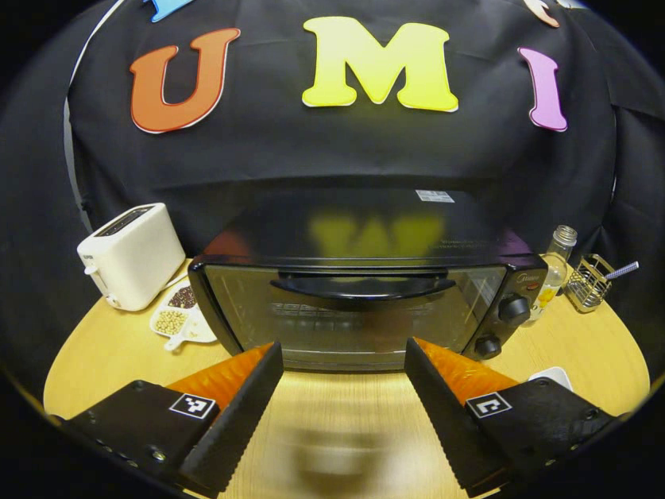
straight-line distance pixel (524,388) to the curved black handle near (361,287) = 5 in
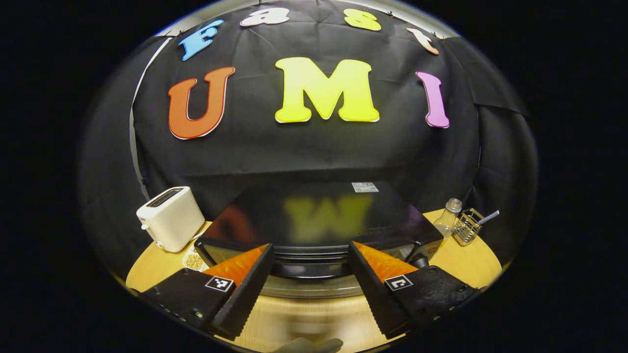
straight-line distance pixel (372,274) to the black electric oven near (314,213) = 5 in
